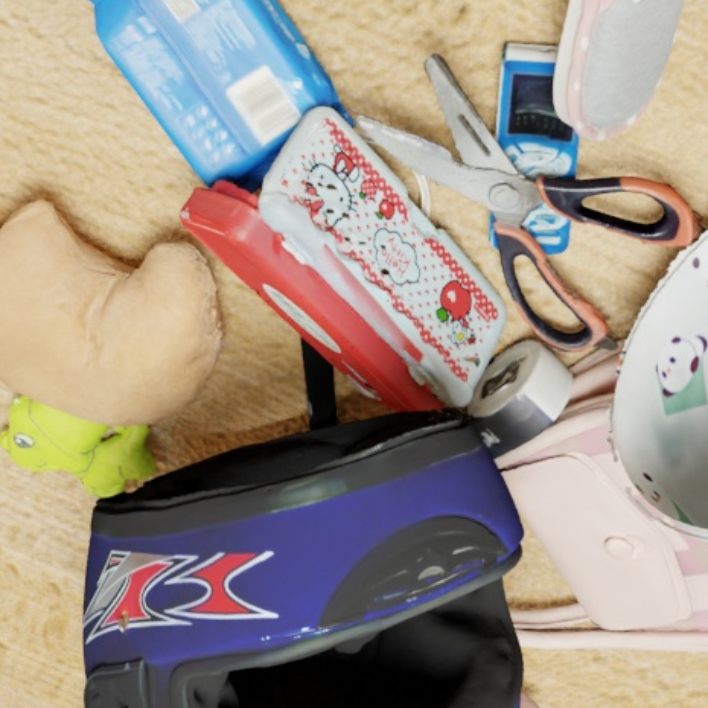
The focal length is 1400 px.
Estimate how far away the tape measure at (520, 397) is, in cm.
85.5
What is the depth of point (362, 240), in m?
0.774
